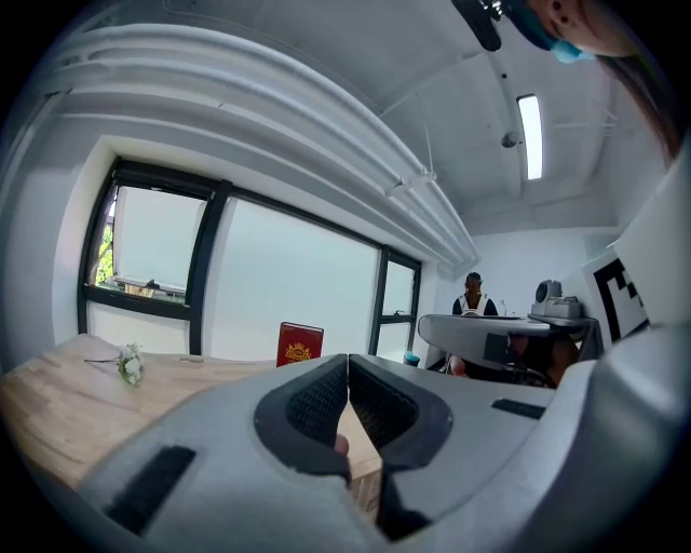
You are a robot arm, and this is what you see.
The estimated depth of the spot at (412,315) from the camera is 7.7 ft.
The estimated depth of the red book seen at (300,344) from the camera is 1.9 ft.
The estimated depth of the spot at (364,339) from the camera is 5.8 ft.
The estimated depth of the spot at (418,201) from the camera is 4.1 ft.
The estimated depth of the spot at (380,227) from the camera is 4.7 ft.
